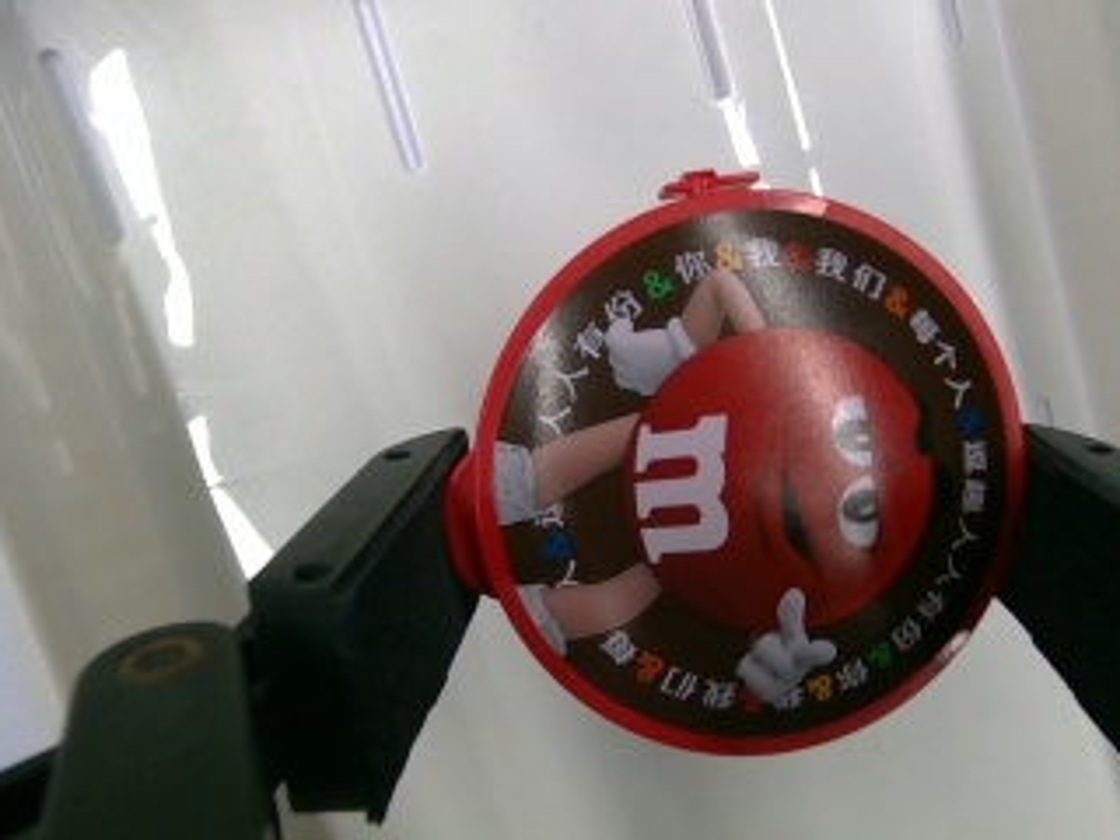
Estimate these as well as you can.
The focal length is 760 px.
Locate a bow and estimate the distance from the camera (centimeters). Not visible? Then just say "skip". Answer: skip
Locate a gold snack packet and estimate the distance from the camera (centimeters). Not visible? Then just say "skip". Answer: skip
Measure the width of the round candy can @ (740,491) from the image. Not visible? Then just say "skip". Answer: 6 cm wide.
